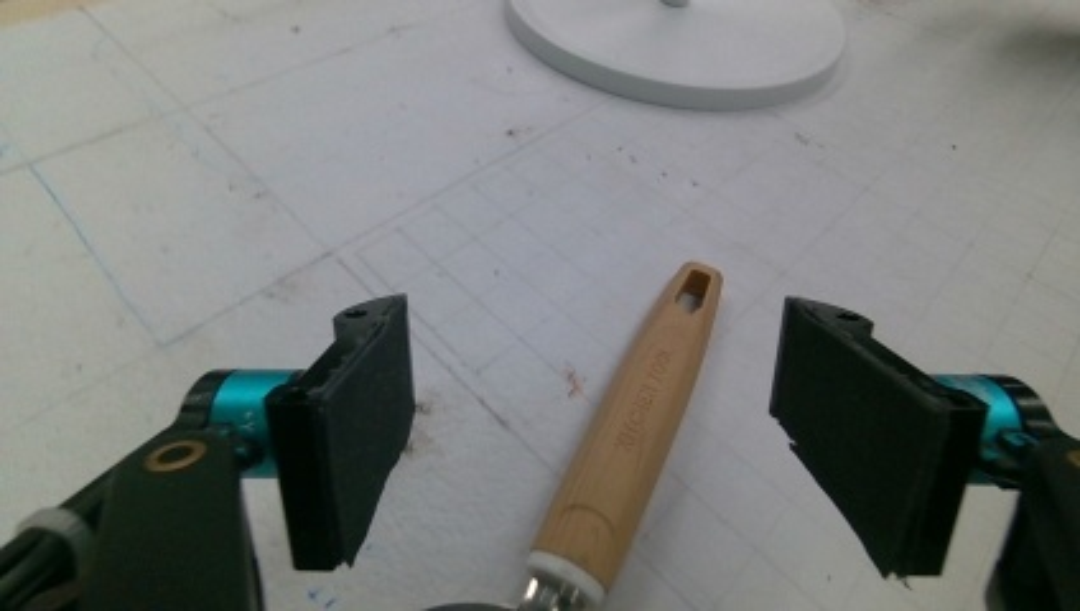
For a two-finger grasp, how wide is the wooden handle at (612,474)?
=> approx. 2.2 cm
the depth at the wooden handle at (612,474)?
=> approx. 14.3 cm
